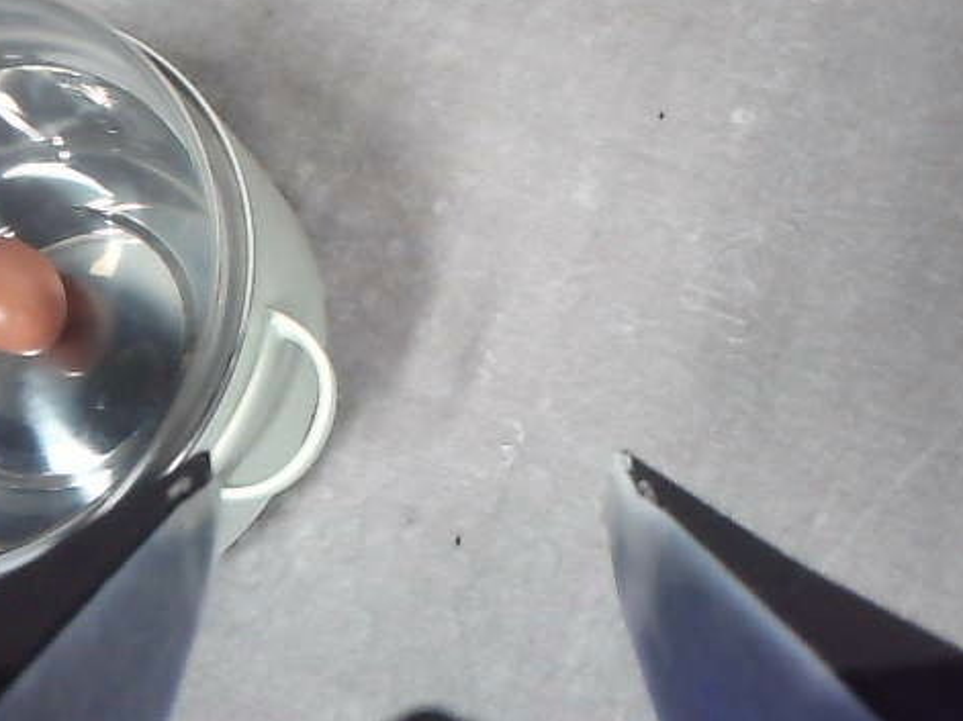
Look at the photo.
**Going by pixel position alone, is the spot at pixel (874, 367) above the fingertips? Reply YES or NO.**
YES

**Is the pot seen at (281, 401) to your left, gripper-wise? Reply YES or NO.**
YES

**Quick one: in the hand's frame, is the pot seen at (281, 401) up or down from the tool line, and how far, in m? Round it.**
Down: 0.09 m

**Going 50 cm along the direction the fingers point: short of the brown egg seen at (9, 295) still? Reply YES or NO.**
NO

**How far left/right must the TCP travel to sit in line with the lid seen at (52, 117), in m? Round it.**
Left: 0.15 m

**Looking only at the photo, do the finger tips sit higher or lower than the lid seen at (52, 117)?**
Lower

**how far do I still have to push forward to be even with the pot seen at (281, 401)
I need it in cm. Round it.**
~19 cm

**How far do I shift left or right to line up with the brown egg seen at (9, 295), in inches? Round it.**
Left: 7 in

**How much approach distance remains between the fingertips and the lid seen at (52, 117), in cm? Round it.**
~27 cm

